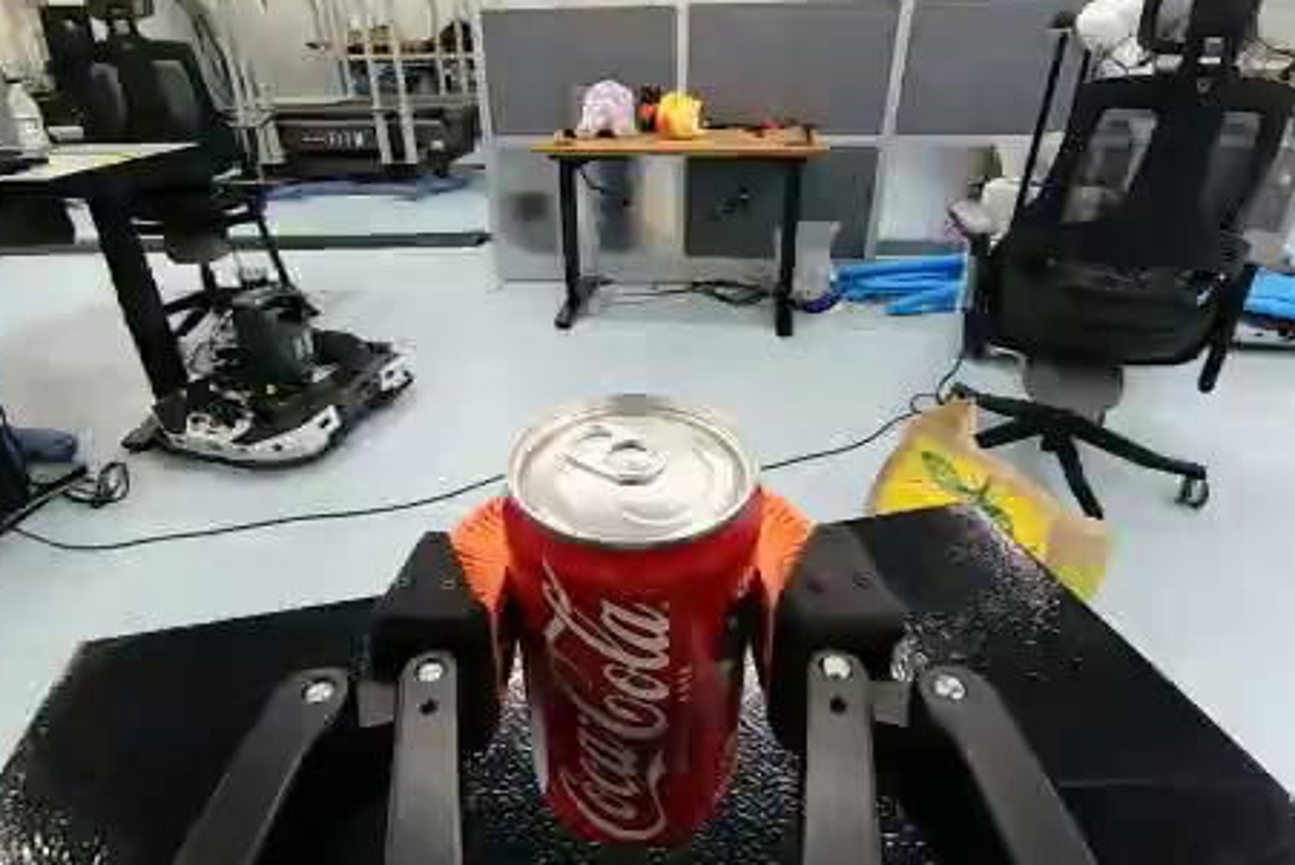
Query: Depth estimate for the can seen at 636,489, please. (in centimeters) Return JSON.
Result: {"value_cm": 15}
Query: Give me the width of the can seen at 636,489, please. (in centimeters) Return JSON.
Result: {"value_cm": 5}
